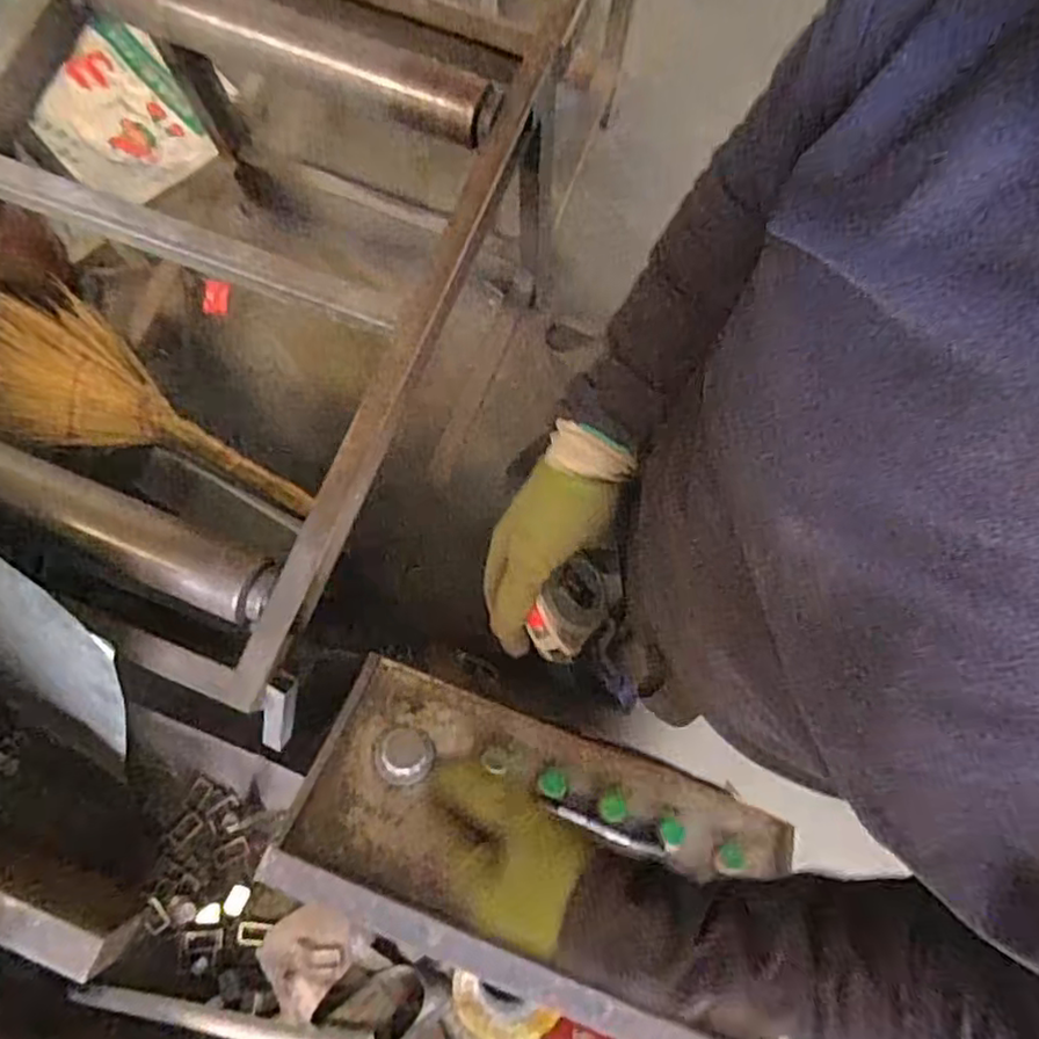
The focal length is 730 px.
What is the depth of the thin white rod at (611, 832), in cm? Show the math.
Edge pixels: (551, 812), (664, 851)
Physical size ≈ 11.3 cm
Size in the image = sqrt((664 - 551)^2 + (851 - 812)^2) = 120 px
Depth = focal length * physical size / size in the image = 730 * 11.3 / 120 = 68.7 cm
